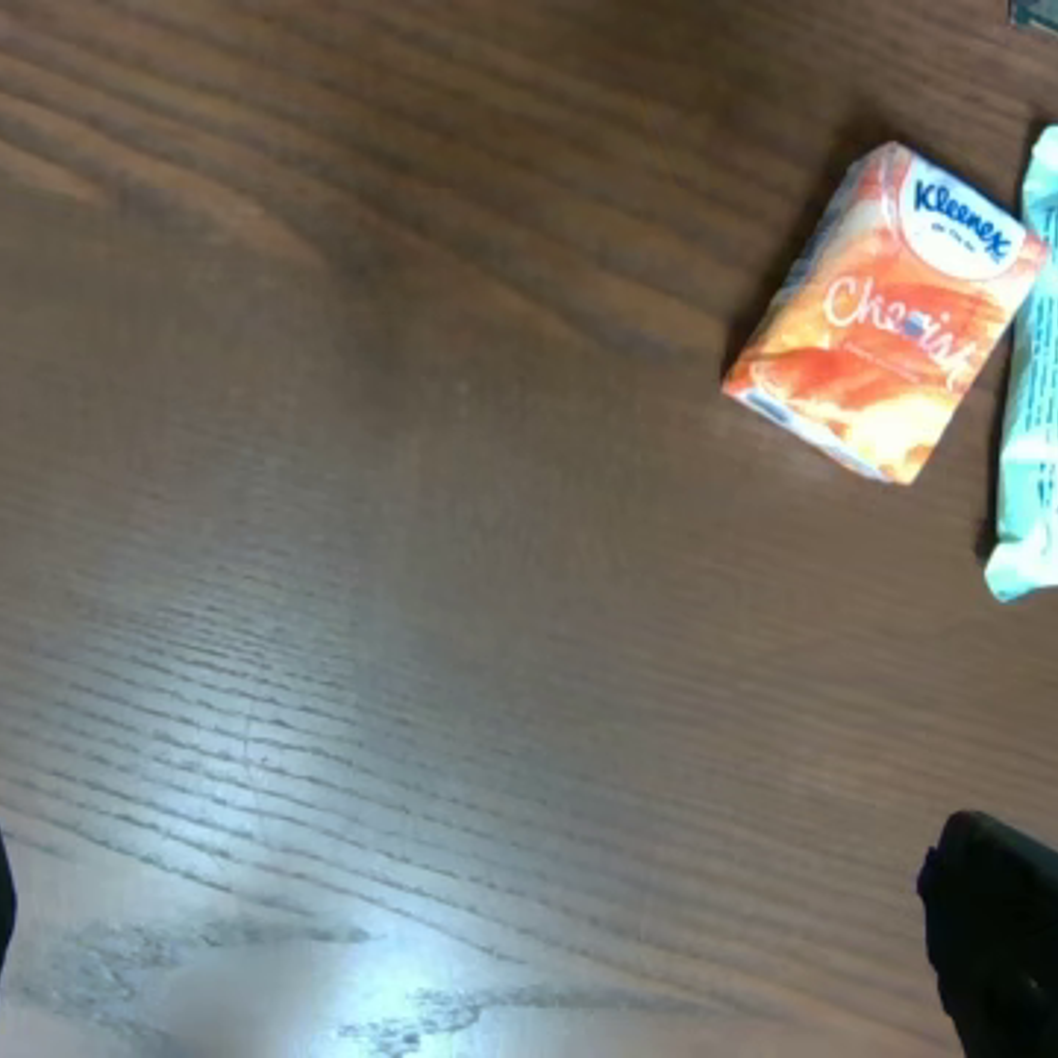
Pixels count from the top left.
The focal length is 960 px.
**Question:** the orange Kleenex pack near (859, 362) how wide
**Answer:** 5.3 centimetres

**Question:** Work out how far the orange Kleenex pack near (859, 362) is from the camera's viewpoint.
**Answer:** 24.3 centimetres

